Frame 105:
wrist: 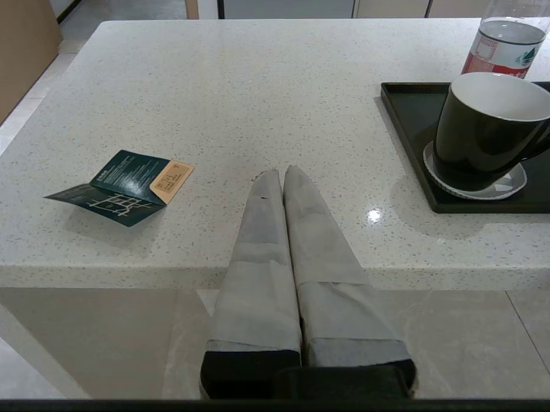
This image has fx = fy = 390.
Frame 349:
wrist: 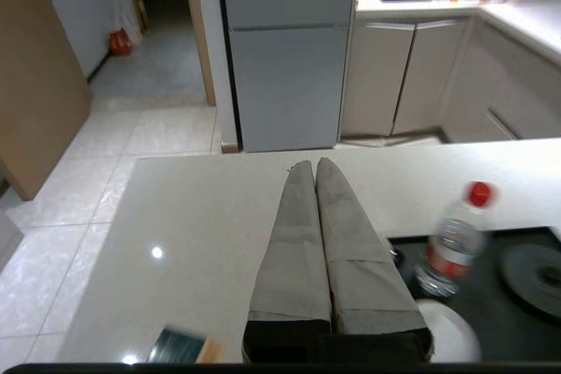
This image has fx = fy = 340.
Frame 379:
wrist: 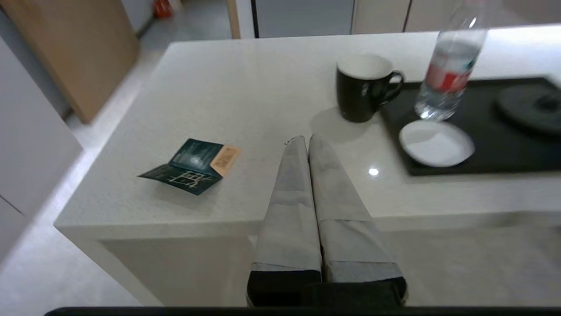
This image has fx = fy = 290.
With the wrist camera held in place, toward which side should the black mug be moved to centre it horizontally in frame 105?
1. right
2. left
2
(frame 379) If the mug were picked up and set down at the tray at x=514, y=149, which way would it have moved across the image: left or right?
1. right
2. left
1
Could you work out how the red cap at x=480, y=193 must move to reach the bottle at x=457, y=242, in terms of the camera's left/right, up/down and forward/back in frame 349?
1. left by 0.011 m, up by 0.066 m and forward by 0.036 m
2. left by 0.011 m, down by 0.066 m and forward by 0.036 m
2
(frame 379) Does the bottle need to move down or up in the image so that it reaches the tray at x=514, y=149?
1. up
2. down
2
